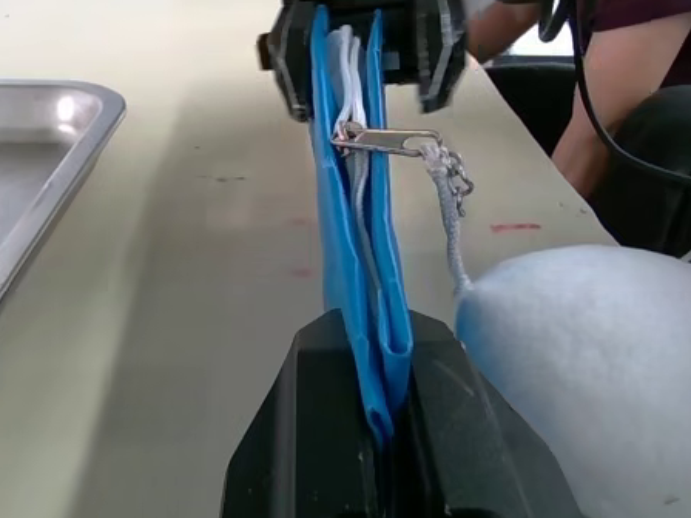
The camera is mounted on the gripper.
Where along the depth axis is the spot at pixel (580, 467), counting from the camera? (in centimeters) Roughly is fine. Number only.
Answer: 11
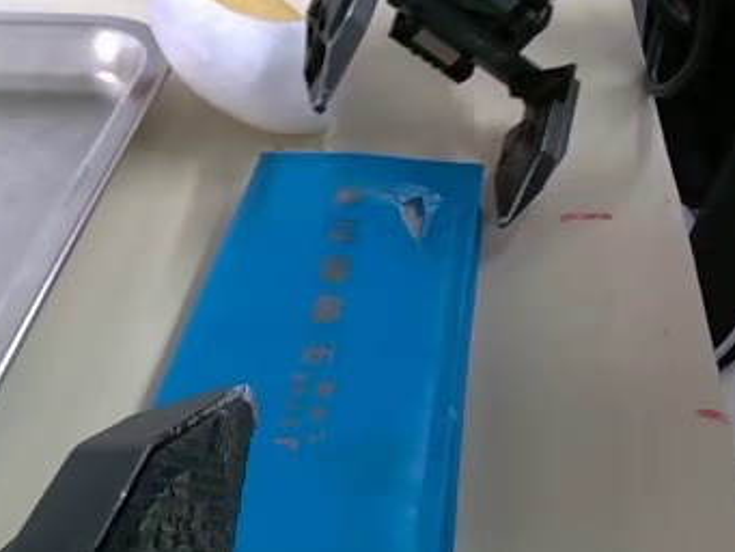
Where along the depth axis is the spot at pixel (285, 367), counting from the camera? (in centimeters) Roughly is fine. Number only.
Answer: 24
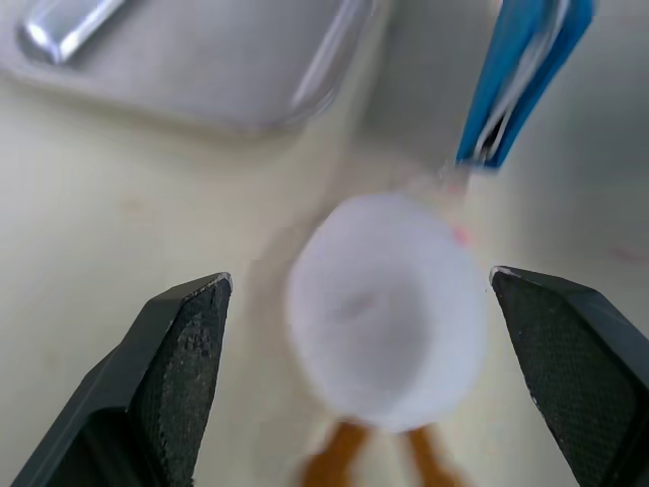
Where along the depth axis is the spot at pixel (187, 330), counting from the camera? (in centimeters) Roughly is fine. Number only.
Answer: 7
